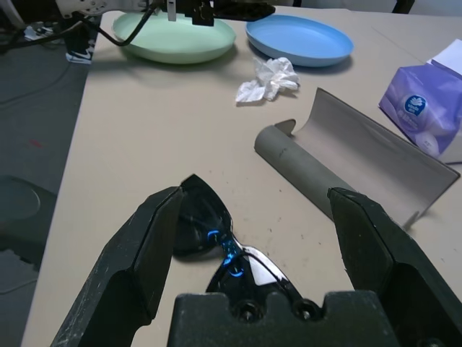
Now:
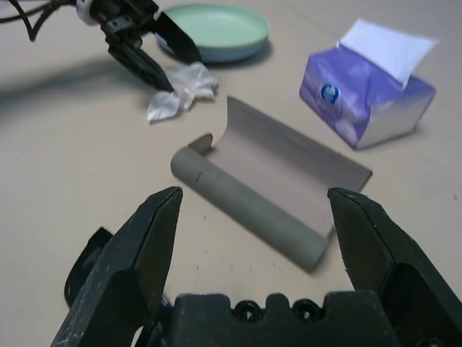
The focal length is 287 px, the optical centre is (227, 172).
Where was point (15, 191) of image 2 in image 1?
[121, 136]
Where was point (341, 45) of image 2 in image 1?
[433, 61]
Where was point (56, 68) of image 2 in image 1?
[159, 48]
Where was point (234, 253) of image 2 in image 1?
[306, 226]
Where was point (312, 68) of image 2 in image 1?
[400, 80]
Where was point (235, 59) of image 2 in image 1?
[319, 65]
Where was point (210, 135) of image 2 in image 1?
[294, 121]
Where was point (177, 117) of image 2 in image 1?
[262, 104]
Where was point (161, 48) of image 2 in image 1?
[252, 47]
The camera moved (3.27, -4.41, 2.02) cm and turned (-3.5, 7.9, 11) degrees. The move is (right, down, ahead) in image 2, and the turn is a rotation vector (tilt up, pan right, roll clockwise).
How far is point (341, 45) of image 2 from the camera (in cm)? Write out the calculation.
Match in image 1: (433, 61)
Lens distortion: small
Without the rotation = (433, 61) rotated by (3.5, -7.9, -11) degrees = (359, 18)
Parallax in y = 18 - 45 = -27 px
Pixels from centre = 18 - 172 = -154 px
Depth = (focal length * move down - pixels from centre * move ahead) / parallax = (287 * (-4.41) - (-154) * 2.02) / (-27) = (-1265.67 - (-311.08)) / (-27) = -954.59 / (-27) = 35.4 cm
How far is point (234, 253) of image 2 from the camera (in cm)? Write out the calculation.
Match in image 1: (306, 226)
Lens distortion: small
Without the rotation = (306, 226) rotated by (3.5, -7.9, -11) degrees = (271, 195)
Parallax in y = 195 - 253 = -58 px
Pixels from centre = 195 - 172 = 23 px
Depth = (focal length * move down - pixels from centre * move ahead) / parallax = (287 * (-4.41) - 23 * 2.02) / (-58) = (-1265.67 - 46.46) / (-58) = -1312.13 / (-58) = 22.6 cm
